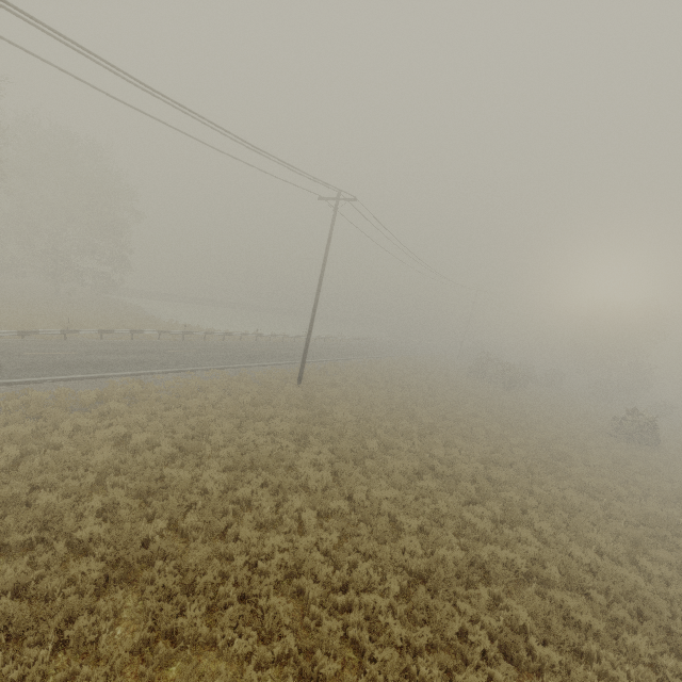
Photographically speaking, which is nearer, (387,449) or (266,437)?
(266,437)

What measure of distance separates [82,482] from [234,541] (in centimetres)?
425

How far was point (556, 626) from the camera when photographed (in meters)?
7.18

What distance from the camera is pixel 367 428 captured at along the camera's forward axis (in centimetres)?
1673

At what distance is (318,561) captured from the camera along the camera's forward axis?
766 cm

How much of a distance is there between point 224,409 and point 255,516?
7.60 m

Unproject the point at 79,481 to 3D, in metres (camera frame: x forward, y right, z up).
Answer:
(9.21, -7.07, -3.79)

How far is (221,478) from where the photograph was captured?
396 inches

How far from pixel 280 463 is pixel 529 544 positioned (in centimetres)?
813

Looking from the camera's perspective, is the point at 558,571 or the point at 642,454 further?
the point at 642,454

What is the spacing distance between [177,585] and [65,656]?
175cm

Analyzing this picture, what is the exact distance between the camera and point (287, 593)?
283 inches

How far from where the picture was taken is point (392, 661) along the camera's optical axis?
5.82 meters

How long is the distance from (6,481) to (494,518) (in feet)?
46.8

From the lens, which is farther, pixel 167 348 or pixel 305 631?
pixel 167 348

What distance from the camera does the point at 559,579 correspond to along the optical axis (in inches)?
348

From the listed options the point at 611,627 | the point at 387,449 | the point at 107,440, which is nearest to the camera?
the point at 611,627

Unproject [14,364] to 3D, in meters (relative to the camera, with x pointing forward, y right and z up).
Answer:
(15.29, -14.64, -1.08)

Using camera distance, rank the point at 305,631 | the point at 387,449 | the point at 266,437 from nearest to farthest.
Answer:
the point at 305,631
the point at 266,437
the point at 387,449

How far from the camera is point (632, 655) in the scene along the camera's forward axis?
730 centimetres

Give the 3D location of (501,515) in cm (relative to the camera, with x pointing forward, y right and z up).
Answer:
(1133, 533, -579)

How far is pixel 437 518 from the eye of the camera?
10.8m
